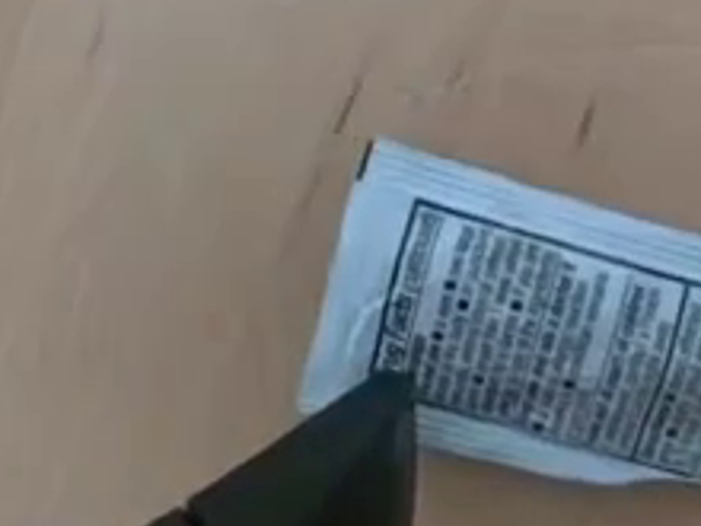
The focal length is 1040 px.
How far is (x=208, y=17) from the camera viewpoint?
111 millimetres

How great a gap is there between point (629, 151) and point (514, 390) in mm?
28

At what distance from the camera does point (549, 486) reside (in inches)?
4.31

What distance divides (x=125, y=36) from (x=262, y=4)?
0.015 m

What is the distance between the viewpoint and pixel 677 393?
4.06 inches

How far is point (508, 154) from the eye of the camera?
0.346ft

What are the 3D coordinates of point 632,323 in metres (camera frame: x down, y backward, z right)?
(0.006, -0.103, 0.029)

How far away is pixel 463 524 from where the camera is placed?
0.370ft

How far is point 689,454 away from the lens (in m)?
0.104

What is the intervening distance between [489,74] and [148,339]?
0.156 ft

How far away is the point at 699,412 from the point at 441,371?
0.090 ft

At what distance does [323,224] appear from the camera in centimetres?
11.2

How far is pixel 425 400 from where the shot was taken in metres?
0.110

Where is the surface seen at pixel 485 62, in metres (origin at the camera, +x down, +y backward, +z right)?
(-0.020, -0.105, 0.014)

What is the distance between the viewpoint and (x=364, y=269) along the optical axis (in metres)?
0.110

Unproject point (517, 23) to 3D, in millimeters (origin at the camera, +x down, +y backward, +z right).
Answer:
(-24, -104, 17)
